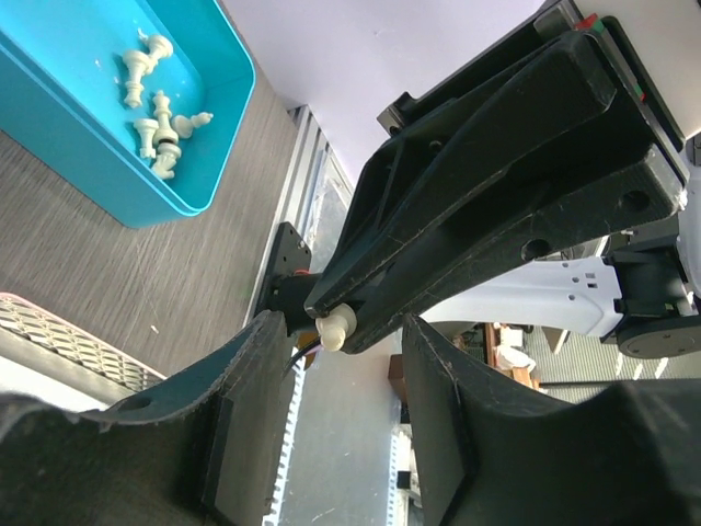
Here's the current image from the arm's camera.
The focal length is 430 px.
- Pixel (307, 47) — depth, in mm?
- about 557 mm
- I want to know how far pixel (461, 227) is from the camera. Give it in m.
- about 0.155 m
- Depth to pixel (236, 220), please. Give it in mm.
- about 434 mm
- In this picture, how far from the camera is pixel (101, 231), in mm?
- about 291 mm
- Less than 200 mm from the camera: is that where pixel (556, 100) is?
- yes
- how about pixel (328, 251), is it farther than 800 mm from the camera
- no
